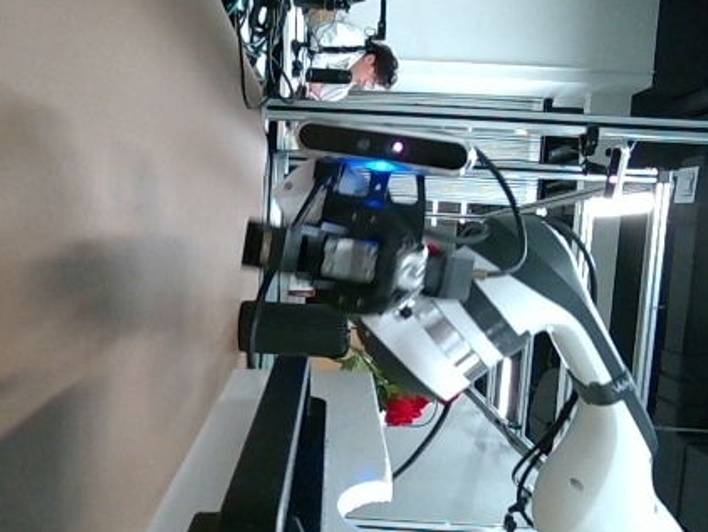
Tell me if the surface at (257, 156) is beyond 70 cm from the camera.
Yes.
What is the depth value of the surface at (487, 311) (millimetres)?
542 mm.
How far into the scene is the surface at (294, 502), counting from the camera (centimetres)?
18.1 cm.
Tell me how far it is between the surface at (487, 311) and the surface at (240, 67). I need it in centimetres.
70.1 cm.
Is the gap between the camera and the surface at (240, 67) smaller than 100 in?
Yes.
